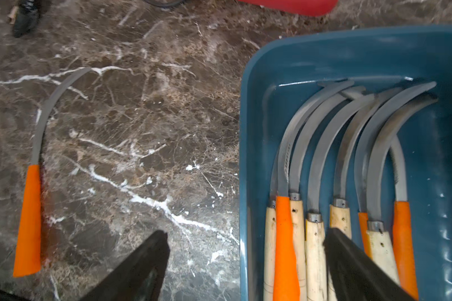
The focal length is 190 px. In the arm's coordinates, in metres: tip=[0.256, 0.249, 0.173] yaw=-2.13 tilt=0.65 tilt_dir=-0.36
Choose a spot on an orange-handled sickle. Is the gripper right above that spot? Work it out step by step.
Orange-handled sickle: at (28, 245)
Spot straight below the gripper: (264, 195)
Gap right in the picture ≈ -0.332 m
Gap up in the picture ≈ -0.072 m
Picture right, in the arm's axes = (cos(yaw), sin(yaw)) = (cos(-2.13), sin(-2.13)) = (-0.531, -0.848)
Picture up, in the arm's axes = (-sin(yaw), cos(yaw)) = (0.848, -0.531)
Move = gap right × picture right + gap up × picture up = -0.332 × (-0.531, -0.848) + (-0.072) × (0.848, -0.531) = (0.115, 0.320) m
Target = tip + move = (0.256, 0.249) + (0.115, 0.320) = (0.371, 0.569) m
Length of the move = √(0.115² + 0.320²) = 0.340 m
Lined up (within 0.02 m)? 0.340 ≥ 0.02, so no
